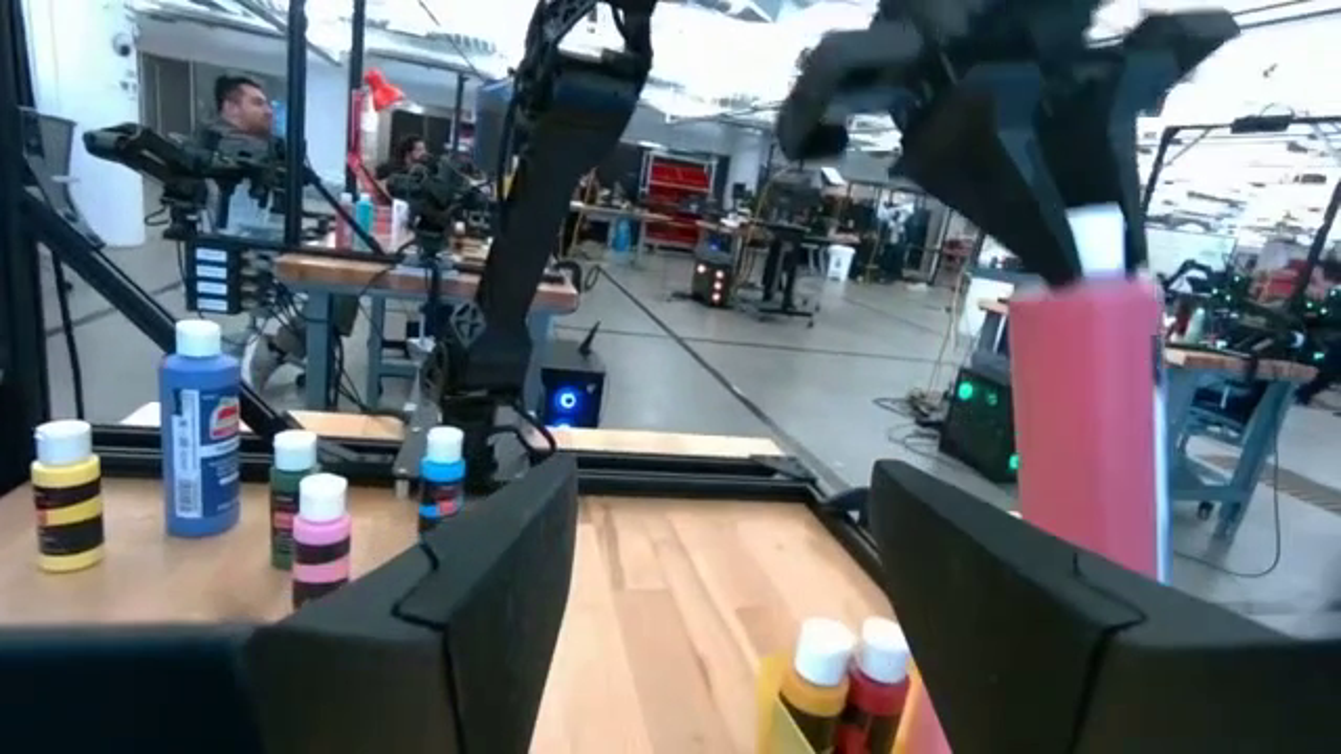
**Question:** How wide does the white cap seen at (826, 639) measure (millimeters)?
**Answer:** 27

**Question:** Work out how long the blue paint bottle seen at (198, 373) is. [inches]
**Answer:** 6.6

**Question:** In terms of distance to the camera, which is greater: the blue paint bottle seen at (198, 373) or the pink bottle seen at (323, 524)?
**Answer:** blue paint bottle

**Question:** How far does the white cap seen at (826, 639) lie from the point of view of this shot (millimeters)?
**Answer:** 344

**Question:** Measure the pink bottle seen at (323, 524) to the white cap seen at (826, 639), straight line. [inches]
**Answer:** 12.1

